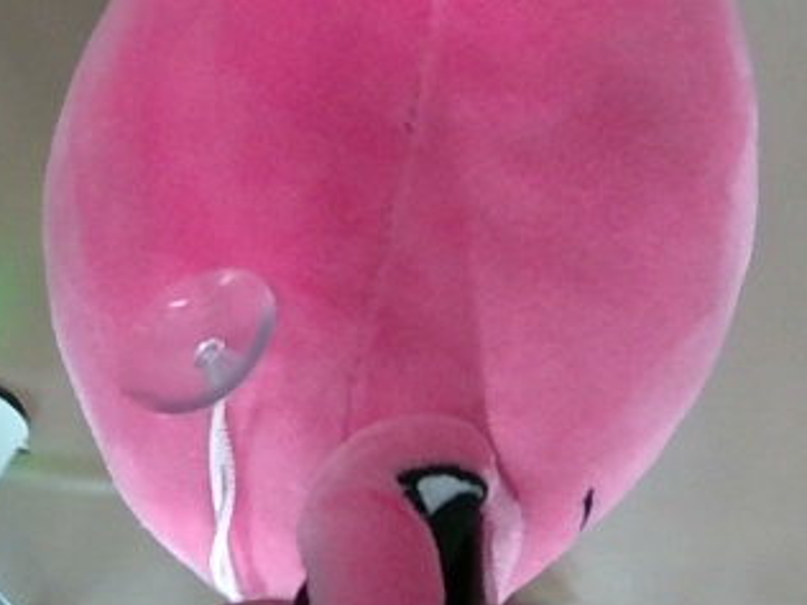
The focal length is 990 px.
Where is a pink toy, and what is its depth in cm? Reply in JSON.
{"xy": [417, 72], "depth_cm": 15.5}
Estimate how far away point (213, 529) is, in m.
0.148
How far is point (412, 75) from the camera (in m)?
0.155
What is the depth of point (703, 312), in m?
0.171
